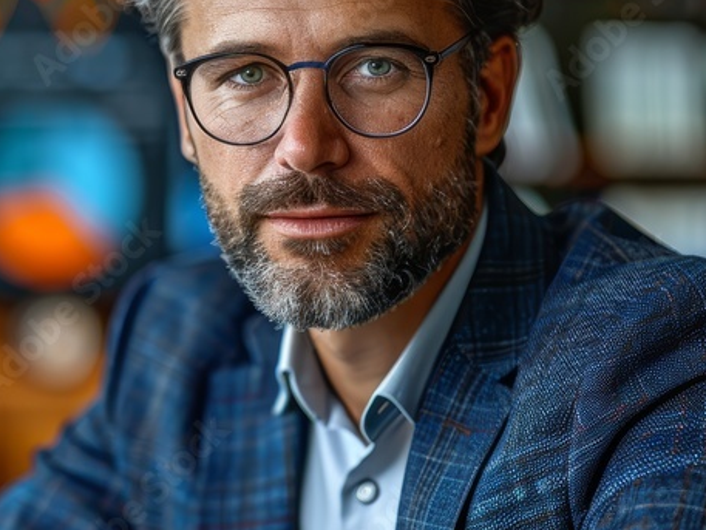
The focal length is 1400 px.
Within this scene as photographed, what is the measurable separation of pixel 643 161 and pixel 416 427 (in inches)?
89.2

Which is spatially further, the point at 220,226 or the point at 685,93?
the point at 685,93

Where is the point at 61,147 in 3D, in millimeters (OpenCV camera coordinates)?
(-709, -285, 3353)

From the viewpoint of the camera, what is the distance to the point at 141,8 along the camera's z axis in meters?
1.46

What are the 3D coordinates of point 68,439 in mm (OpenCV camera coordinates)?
(-317, 196, 1549)

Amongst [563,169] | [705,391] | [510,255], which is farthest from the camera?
[563,169]

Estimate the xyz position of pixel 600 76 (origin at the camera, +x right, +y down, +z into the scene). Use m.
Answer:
(0.58, -0.45, 3.39)

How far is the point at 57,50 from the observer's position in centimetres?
333

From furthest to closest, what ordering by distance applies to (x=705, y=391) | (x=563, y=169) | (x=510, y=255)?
(x=563, y=169) > (x=510, y=255) > (x=705, y=391)

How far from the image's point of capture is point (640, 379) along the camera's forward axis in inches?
45.0

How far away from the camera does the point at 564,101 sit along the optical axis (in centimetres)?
335

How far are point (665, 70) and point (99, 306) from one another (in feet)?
4.90

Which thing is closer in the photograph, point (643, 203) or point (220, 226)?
point (220, 226)

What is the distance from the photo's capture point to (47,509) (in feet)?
4.89

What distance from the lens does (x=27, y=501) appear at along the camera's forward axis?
150cm

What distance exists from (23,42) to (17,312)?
68cm

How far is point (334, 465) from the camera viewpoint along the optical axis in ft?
4.64

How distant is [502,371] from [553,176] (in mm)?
2100

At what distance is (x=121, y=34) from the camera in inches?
132

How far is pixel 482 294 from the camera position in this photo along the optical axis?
1338 mm

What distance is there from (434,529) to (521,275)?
0.27 m

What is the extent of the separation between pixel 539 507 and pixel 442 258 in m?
0.25

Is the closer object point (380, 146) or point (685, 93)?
point (380, 146)
